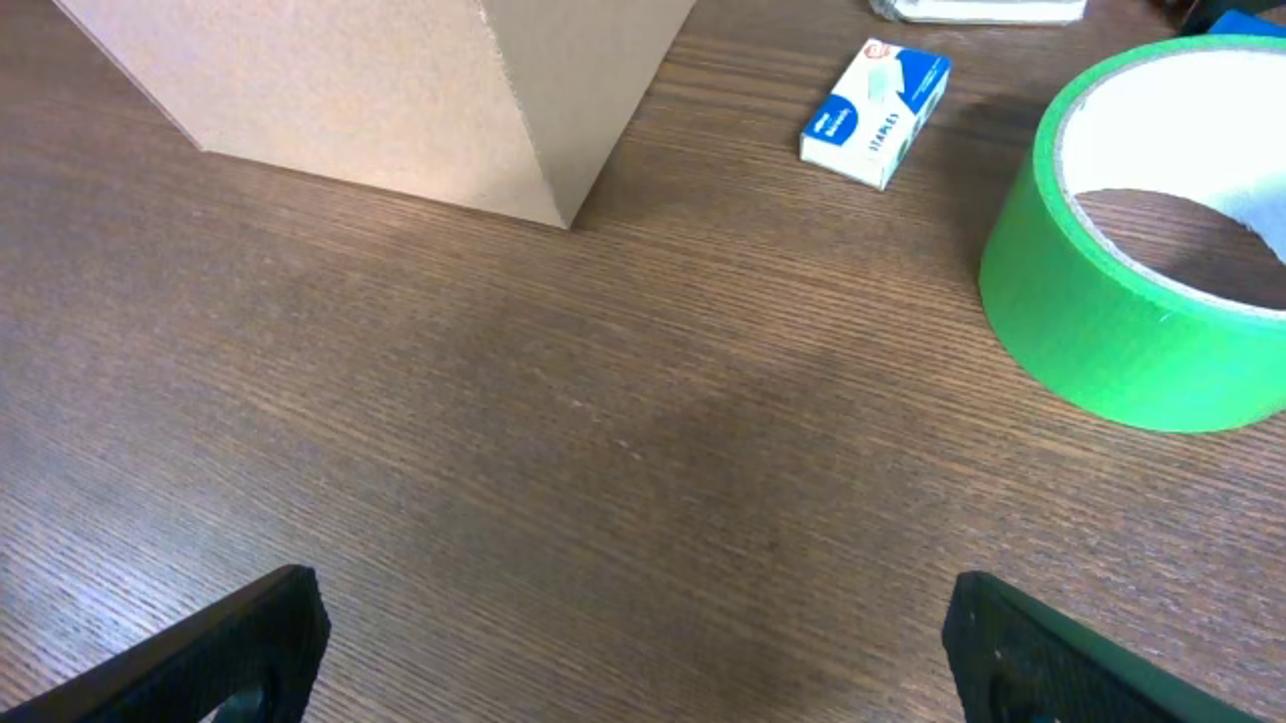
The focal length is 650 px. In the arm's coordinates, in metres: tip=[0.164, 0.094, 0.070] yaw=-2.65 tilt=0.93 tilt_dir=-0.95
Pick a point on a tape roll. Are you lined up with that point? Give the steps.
Tape roll: pixel (1154, 352)
Where the gripper would land if lowered straight down: (694, 645)
Gap right in the image ~ 0.111 m
Gap up in the image ~ 0.059 m
Image right, in the arm's axes = (cos(yaw), sin(yaw)) = (cos(-2.65), sin(-2.65)) = (-0.882, -0.472)
Image up, in the arm's axes = (-sin(yaw), cos(yaw)) = (0.472, -0.882)
Move = gap right * image right + gap up * image up = 0.111 * (-0.882, -0.472) + 0.059 * (0.472, -0.882) = (-0.070, -0.104) m
Target = tip + move = (0.164, 0.094) + (-0.070, -0.104) = (0.094, -0.010) m
Length of the move = sqrt((-0.070)**2 + (-0.104)**2) = 0.125 m
Lined up (within 0.02 m)? 0.125 >= 0.02, so no
